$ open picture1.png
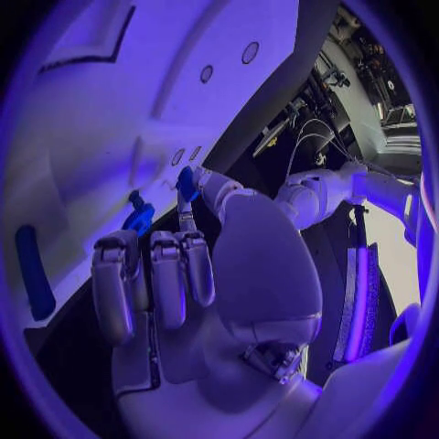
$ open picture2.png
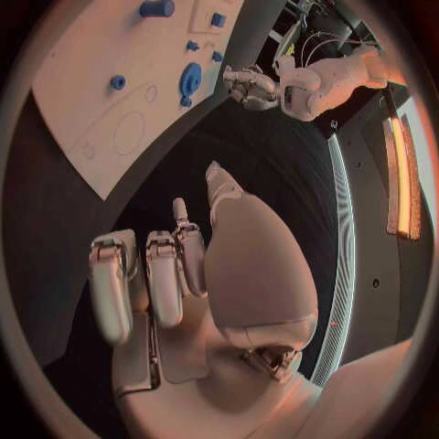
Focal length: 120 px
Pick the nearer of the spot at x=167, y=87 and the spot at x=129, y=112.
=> The spot at x=129, y=112
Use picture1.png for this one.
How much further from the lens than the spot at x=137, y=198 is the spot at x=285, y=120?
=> Approximately 98.7 cm
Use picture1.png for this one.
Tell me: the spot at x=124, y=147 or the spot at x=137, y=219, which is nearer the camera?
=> The spot at x=124, y=147
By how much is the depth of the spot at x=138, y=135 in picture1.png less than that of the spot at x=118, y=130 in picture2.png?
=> 5.1 cm
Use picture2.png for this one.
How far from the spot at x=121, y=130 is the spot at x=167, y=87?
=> Approximately 10.2 cm
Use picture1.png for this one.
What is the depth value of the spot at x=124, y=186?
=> Approximately 10.4 cm
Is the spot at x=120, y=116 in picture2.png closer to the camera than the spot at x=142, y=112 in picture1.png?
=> Nope
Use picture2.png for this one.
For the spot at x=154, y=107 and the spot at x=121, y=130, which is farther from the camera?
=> The spot at x=154, y=107
